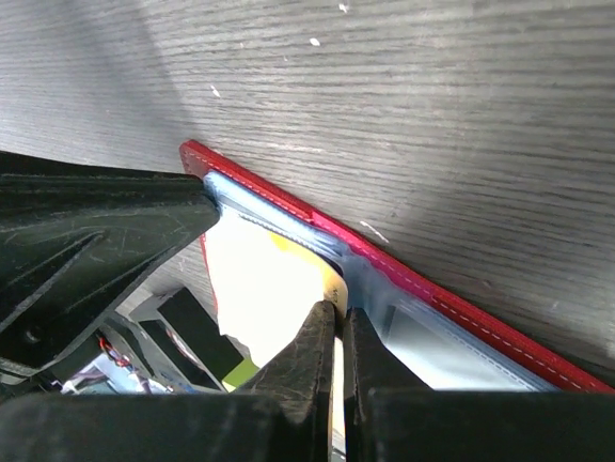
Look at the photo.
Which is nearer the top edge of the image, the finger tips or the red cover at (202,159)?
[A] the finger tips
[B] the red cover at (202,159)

B

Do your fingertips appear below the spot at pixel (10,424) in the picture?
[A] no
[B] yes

A

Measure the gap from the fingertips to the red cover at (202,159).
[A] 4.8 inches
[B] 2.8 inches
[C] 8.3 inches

B

